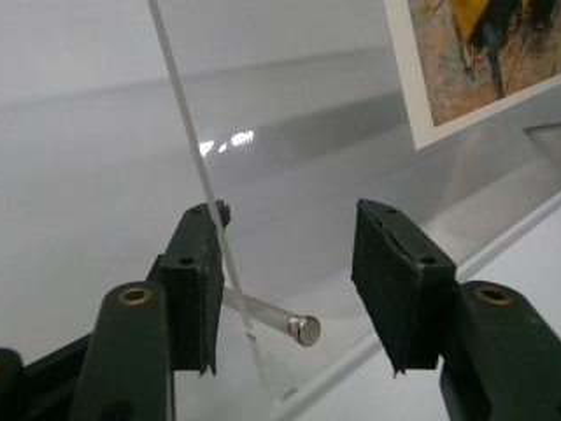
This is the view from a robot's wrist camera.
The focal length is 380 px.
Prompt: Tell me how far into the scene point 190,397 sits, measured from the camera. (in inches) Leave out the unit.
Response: 5.1

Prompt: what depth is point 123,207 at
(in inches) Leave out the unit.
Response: 6.4

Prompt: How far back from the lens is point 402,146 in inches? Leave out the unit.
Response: 10.4

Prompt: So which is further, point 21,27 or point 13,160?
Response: point 21,27

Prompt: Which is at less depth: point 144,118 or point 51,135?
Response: point 51,135

